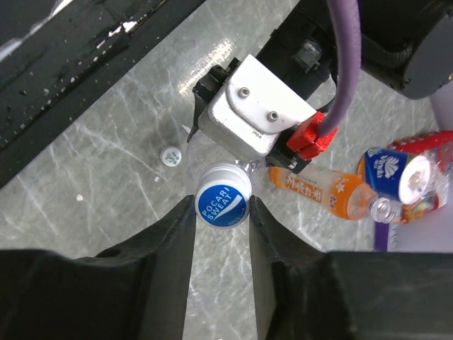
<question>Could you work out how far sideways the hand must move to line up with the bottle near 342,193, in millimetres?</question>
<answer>right 151 millimetres</answer>
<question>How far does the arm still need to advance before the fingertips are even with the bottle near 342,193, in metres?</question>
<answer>0.131 metres</answer>
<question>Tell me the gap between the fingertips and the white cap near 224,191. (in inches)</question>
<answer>0.7 inches</answer>
